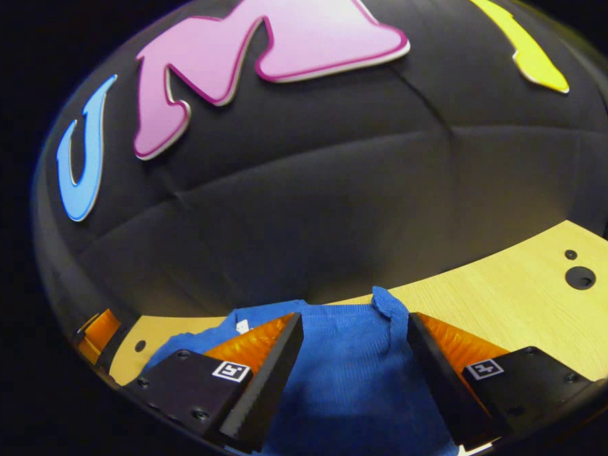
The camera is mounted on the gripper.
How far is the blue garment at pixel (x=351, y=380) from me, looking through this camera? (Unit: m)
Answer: Estimated at 0.170 metres.
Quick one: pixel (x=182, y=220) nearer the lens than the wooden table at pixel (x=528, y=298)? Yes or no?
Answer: no
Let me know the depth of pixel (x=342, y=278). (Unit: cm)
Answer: Roughly 29.6 centimetres from the viewpoint.
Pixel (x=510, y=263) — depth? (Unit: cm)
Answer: Approximately 21.0 centimetres.
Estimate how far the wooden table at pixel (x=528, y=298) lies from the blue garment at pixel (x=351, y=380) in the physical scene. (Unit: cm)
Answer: Approximately 23.8 centimetres.
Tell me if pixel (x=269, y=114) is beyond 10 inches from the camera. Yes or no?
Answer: no
